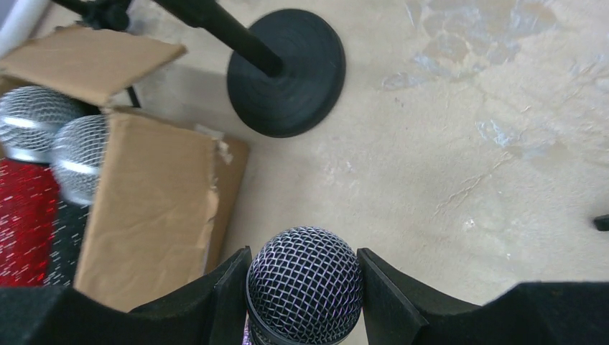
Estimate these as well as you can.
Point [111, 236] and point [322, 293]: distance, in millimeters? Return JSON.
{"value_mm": 133}

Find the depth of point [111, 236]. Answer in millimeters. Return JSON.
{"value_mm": 168}

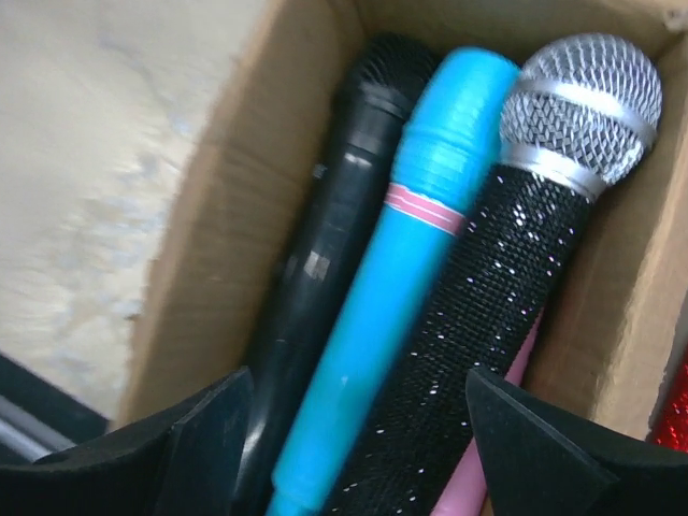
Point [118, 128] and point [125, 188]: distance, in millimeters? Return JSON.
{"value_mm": 43}

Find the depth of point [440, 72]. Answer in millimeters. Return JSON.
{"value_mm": 188}

